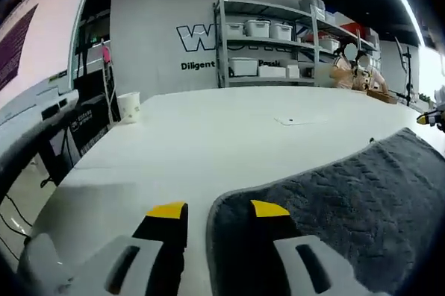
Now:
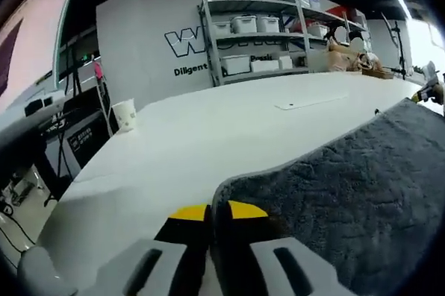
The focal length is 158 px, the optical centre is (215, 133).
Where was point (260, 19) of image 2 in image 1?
[274, 25]
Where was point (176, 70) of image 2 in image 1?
[183, 64]
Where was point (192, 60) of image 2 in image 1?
[200, 56]
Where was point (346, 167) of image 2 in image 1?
[330, 192]
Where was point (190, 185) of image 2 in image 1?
[187, 188]
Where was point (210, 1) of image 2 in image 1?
[227, 1]
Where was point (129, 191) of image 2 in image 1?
[129, 187]
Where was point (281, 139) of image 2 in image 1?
[276, 155]
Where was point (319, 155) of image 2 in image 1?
[307, 177]
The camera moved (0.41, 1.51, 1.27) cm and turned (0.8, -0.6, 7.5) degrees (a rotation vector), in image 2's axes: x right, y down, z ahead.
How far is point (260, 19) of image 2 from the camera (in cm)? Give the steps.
Match in image 1: (274, 25)
Lens distortion: too large to triangulate
Depth: about 170.9 cm
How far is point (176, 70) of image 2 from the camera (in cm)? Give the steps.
Match in image 1: (183, 64)
Lens distortion: too large to triangulate
Depth: about 231.5 cm
